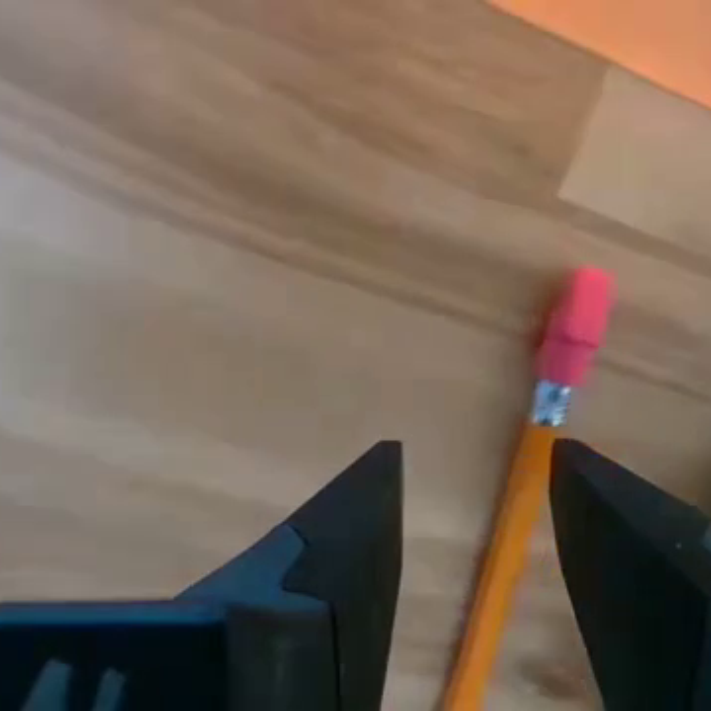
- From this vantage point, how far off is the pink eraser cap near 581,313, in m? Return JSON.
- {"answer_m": 0.142}
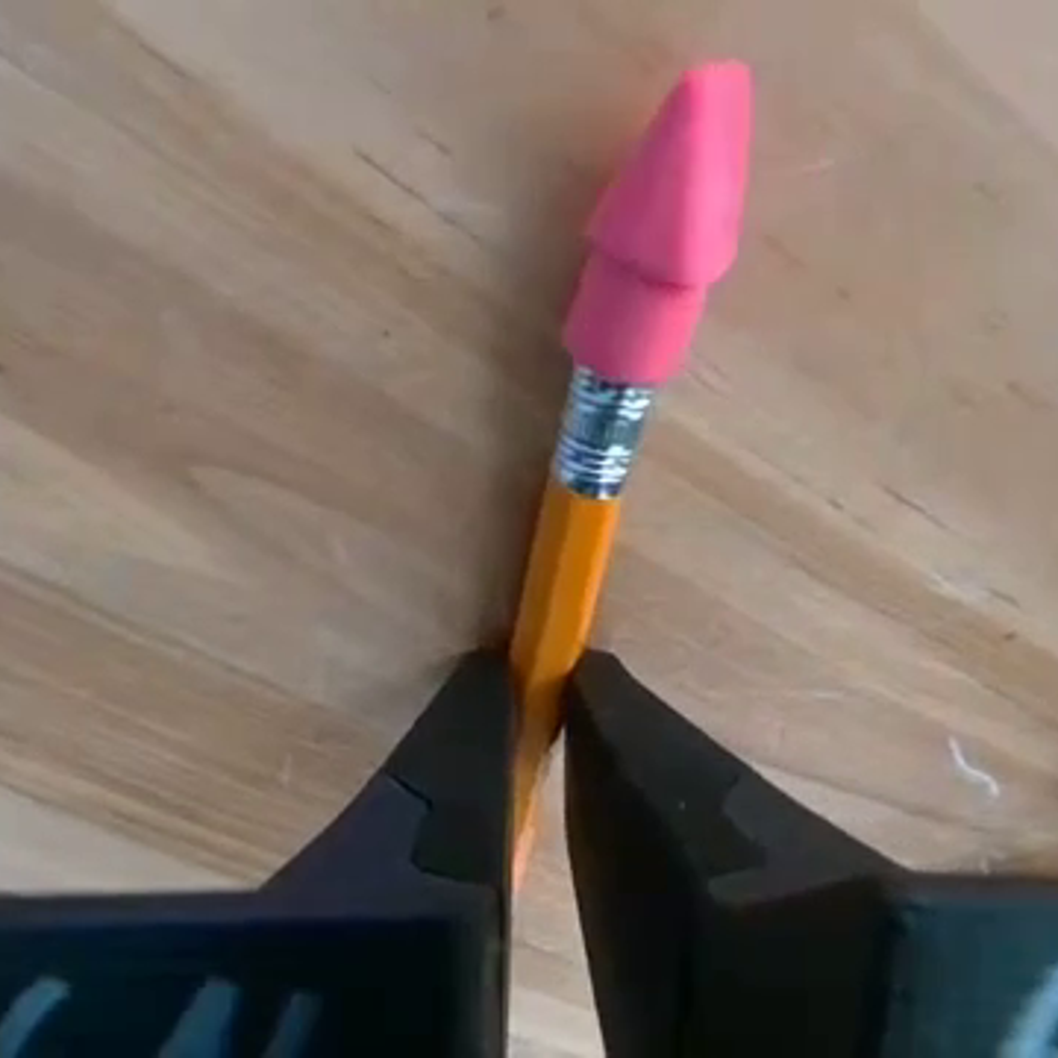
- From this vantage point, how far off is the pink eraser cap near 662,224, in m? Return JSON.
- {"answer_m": 0.074}
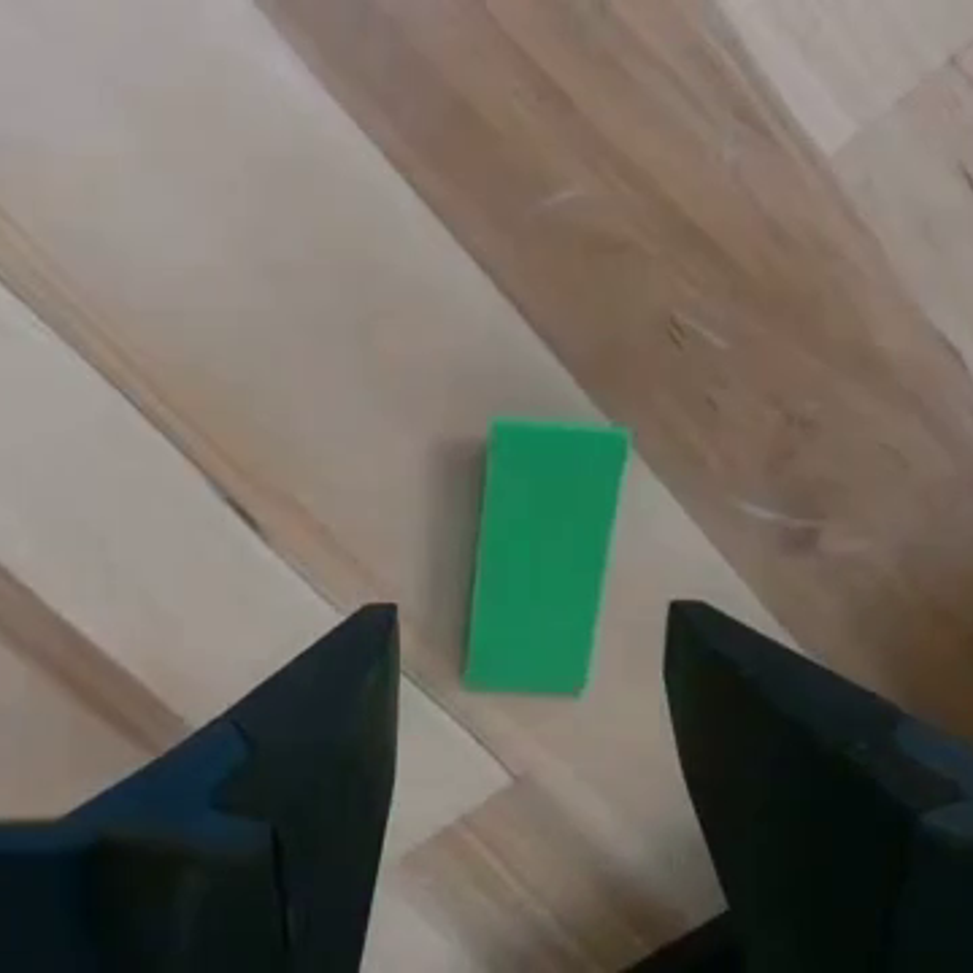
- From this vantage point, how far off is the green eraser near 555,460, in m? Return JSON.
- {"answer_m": 0.128}
